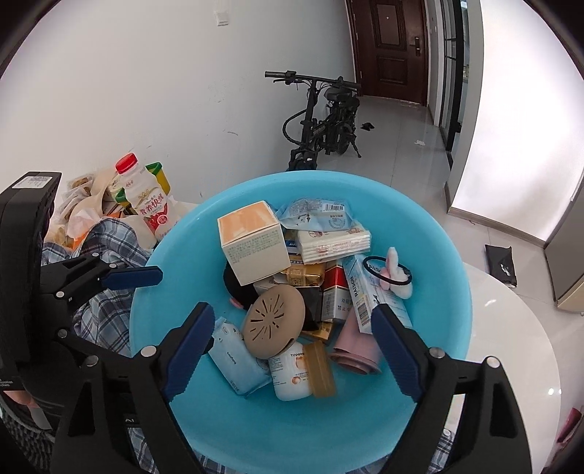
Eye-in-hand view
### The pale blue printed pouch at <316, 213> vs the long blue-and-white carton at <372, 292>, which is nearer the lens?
The long blue-and-white carton, by the look of it.

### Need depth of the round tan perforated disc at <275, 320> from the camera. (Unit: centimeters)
20.6 centimeters, roughly.

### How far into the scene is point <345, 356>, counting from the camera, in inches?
Roughly 7.1 inches from the viewpoint.

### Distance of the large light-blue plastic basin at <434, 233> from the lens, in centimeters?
Depth: 17.8 centimeters.

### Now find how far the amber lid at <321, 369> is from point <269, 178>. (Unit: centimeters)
Estimated: 22.5 centimeters.

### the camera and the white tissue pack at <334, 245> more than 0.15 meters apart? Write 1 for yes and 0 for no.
1

